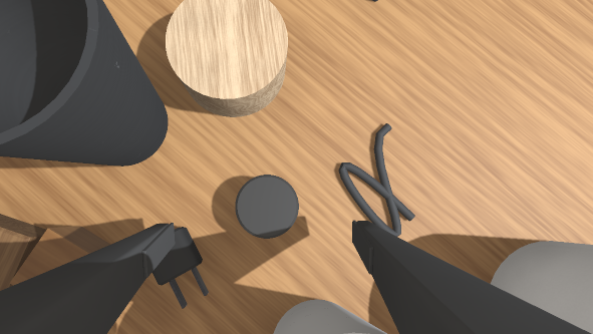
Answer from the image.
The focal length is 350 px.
Query: Of the point at column 474, row 219 and the charger near column 180, row 264, which has the smaller depth?
[A] the point at column 474, row 219
[B] the charger near column 180, row 264
Result: B
Query: Of the point at column 436, row 140 and the cup near column 39, row 62, which has the smaller depth?
[A] the point at column 436, row 140
[B] the cup near column 39, row 62
Result: B
Query: Of the point at column 588, row 117 and the cylinder near column 267, row 206, which has the smaller depth?
[A] the point at column 588, row 117
[B] the cylinder near column 267, row 206
Result: B
Query: Of the point at column 312, row 40 and the point at column 242, row 216, which has the smaller depth?
[A] the point at column 312, row 40
[B] the point at column 242, row 216
Result: B
Query: Please report the distance between the lens and the point at column 159, row 301.
[A] 11 in
[B] 7 in
[C] 5 in
[D] 15 in
Result: B
Query: Please determine how far apart the cup near column 39, row 62 and the cylinder near column 267, row 206 are.
[A] 11 in
[B] 5 in
[C] 2 in
[D] 23 in
Result: B
